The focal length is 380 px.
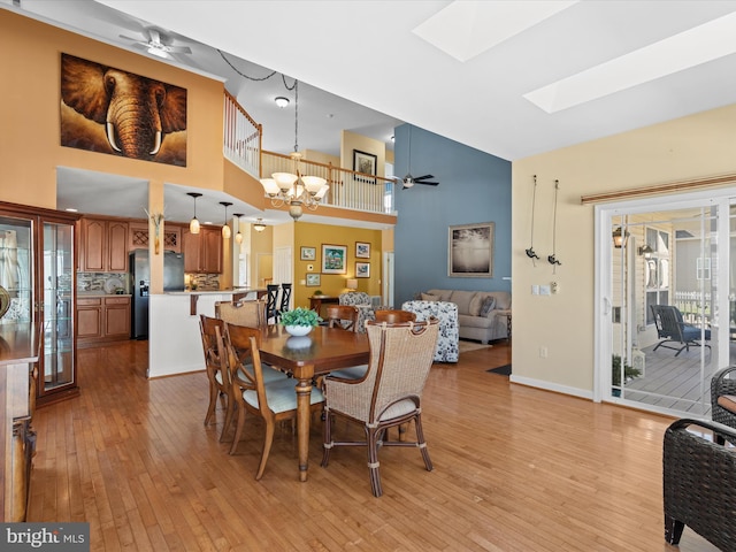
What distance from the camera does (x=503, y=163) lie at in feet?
26.4

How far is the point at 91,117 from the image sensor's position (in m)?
4.22

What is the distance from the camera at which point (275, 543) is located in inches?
71.9

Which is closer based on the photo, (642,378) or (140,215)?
(642,378)

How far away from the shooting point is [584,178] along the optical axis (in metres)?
4.11

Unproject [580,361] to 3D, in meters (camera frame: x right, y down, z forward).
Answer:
(2.28, 0.92, 4.13)

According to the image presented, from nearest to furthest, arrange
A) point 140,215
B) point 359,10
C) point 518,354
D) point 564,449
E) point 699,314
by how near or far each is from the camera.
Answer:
point 359,10 → point 564,449 → point 699,314 → point 518,354 → point 140,215

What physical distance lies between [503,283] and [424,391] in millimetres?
4653

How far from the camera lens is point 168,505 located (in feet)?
6.97

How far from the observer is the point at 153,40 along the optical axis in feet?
16.2

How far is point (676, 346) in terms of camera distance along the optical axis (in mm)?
3566

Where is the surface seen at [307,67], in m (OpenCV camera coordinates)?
(-0.42, -1.46, 2.69)

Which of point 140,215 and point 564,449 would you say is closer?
point 564,449

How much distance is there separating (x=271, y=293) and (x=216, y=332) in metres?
4.29

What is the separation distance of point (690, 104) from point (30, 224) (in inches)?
236

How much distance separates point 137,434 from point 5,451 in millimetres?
1859

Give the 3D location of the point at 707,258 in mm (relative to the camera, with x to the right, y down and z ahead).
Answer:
(2972, -156, 3361)

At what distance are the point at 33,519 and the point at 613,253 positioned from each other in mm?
4909

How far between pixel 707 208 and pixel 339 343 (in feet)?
11.2

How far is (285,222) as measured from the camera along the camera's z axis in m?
9.83

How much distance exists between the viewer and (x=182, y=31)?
89.7 inches

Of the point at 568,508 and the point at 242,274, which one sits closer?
the point at 568,508

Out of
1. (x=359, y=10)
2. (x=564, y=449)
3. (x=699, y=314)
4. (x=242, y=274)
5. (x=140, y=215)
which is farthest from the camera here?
(x=242, y=274)
